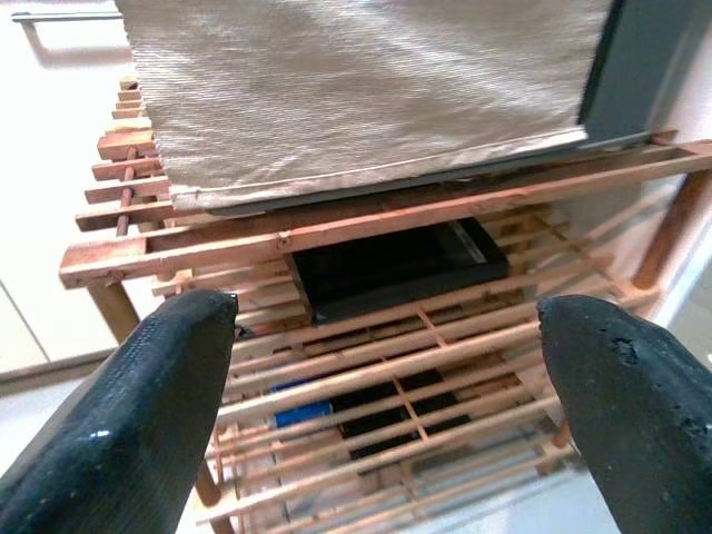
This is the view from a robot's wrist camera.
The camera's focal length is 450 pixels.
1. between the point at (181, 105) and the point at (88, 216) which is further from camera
point at (88, 216)
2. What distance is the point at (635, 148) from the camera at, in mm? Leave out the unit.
434
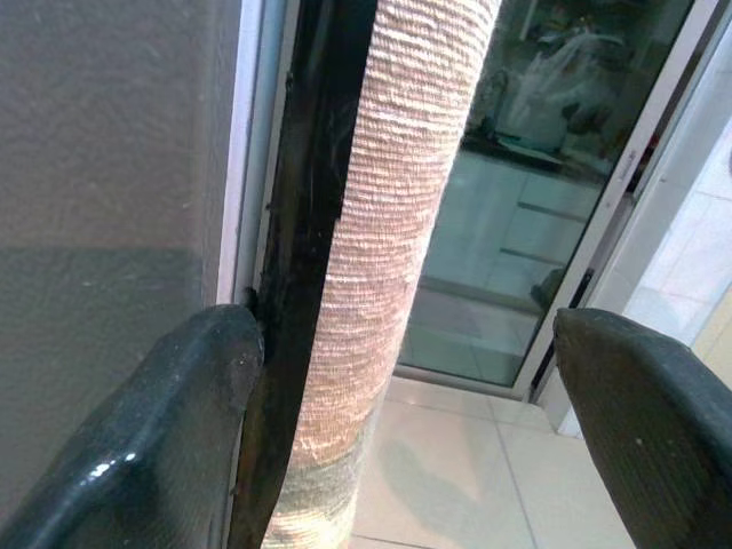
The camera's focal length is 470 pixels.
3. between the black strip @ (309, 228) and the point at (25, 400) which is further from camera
point at (25, 400)
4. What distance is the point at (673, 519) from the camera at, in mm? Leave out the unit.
64
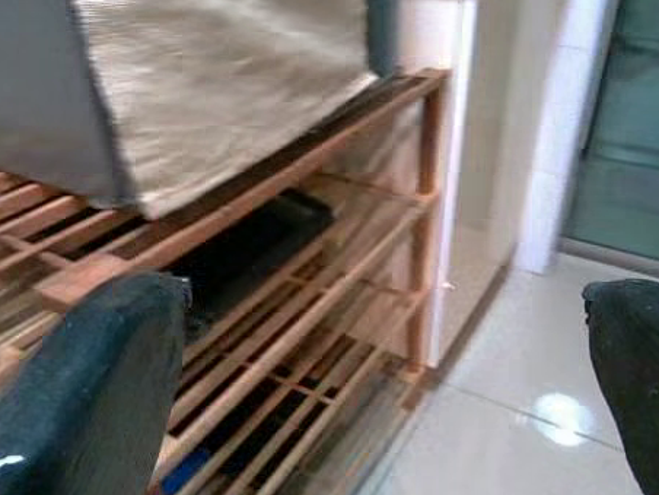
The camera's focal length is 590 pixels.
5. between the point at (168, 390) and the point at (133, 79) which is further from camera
point at (133, 79)
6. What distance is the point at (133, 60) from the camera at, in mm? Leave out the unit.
378
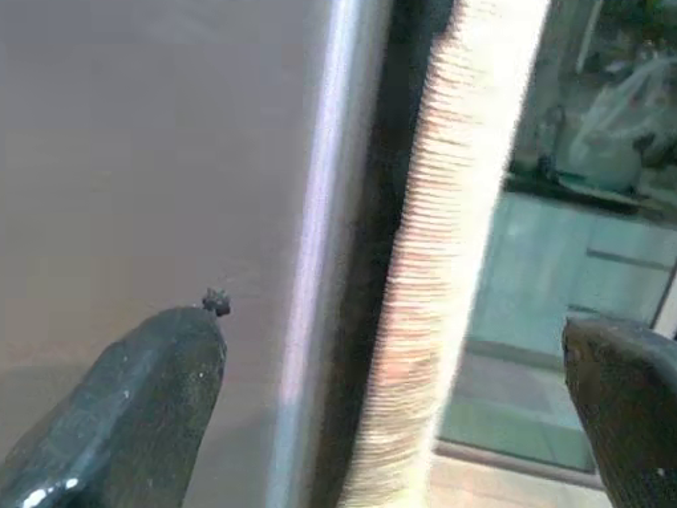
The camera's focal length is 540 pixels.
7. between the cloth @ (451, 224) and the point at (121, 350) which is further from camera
cloth @ (451, 224)
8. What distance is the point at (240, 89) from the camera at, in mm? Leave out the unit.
124
